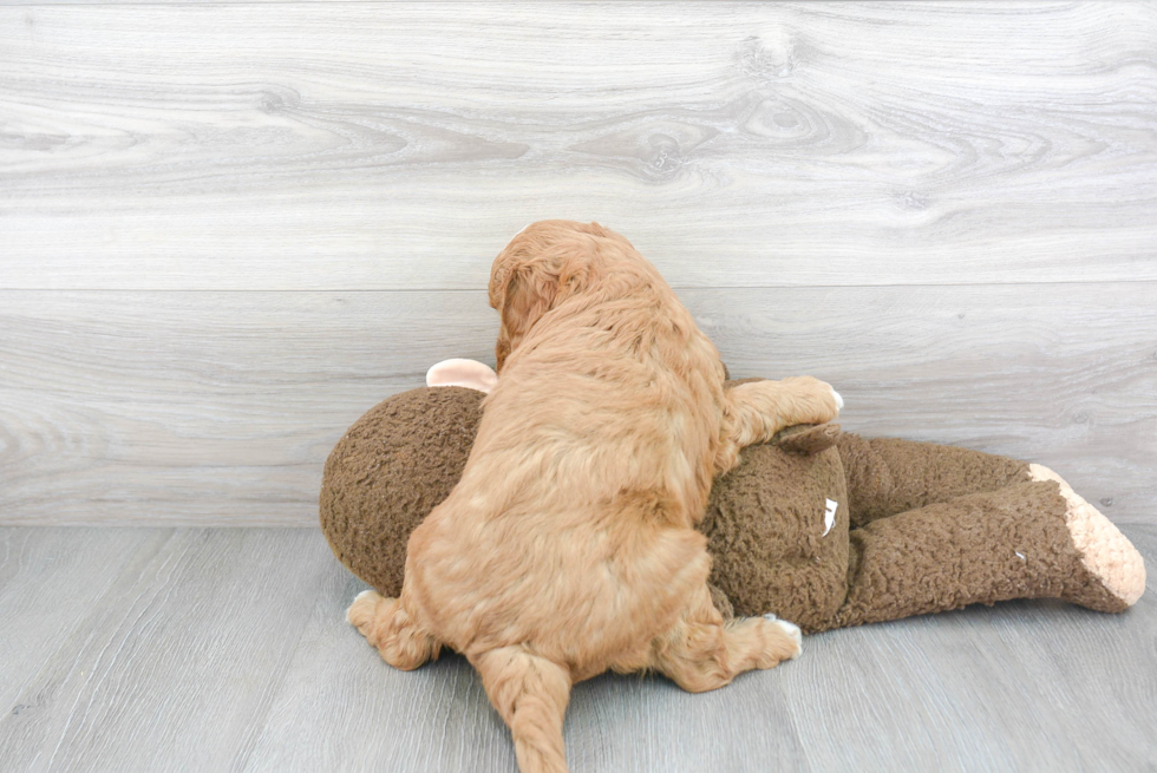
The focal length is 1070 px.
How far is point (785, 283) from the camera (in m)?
0.834
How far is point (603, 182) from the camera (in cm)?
81.3
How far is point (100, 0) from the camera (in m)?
0.802
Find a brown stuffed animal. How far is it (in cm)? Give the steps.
Location: (776, 519)
Opposite edges: (327, 466), (1142, 561)
Size in the image = √((1142 - 327)² + (561 - 466)²) = 821 px
Actual size ≈ 56.0 cm
Depth = focal length · actual size / size in the image = 1070 · 56.0 / 821 = 73.0 cm
